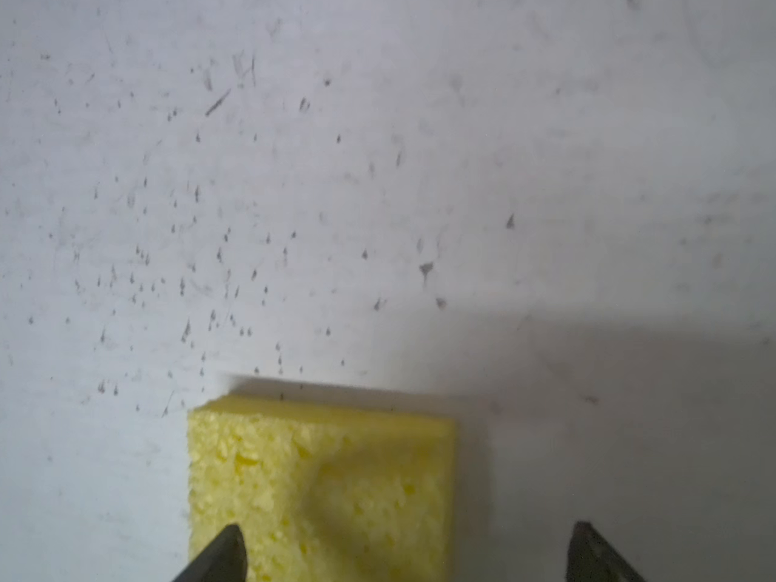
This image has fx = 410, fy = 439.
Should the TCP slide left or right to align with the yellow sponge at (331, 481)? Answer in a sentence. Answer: In this image, the yellow sponge at (331, 481) sits on the gripper's left.
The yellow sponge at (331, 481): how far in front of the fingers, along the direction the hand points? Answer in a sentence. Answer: Measured along the approach axis, the fingertips are short of the yellow sponge at (331, 481) by 1.4 cm.
